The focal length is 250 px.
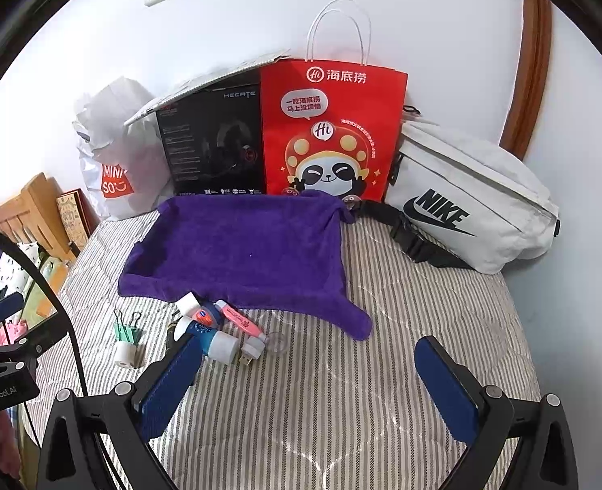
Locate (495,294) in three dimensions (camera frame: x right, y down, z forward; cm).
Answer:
(34.3, 8.1, 33.5)

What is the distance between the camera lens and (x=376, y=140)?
1.261 ft

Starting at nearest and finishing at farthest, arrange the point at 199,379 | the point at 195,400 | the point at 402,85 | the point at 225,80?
the point at 195,400
the point at 199,379
the point at 402,85
the point at 225,80

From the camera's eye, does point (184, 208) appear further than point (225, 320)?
Yes

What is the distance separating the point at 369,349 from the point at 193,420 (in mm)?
234

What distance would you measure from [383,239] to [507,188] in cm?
23.9

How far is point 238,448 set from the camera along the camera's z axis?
195 mm

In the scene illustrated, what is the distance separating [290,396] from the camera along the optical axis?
0.803ft

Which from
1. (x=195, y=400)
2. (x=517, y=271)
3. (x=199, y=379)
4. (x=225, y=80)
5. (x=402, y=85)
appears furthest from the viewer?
(x=517, y=271)

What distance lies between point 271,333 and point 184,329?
11.0 centimetres

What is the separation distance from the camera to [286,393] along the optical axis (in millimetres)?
247

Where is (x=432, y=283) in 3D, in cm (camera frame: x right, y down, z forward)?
(20.9, 5.9, 35.5)

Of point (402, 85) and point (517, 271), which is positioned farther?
point (517, 271)

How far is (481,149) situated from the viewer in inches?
11.77

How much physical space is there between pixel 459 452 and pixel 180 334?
14.47 inches

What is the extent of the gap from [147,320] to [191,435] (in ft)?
0.592

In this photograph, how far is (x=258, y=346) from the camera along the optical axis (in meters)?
0.273

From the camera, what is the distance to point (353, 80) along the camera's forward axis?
0.323 m

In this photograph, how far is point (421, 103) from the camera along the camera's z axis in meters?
0.416

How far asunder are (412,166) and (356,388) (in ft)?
1.186

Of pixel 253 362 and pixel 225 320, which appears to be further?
pixel 225 320

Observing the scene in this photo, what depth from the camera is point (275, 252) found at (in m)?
0.394

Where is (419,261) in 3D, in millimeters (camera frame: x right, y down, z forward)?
(200, 26, 386)
